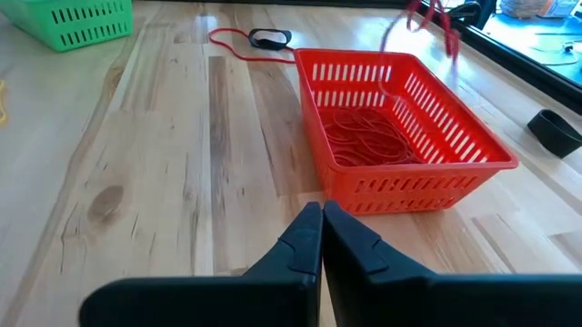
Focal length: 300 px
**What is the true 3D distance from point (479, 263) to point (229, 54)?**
13 in

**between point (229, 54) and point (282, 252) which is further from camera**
point (229, 54)

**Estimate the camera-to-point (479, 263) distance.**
7 in

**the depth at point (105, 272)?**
6 in

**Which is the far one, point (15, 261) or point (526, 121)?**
point (526, 121)

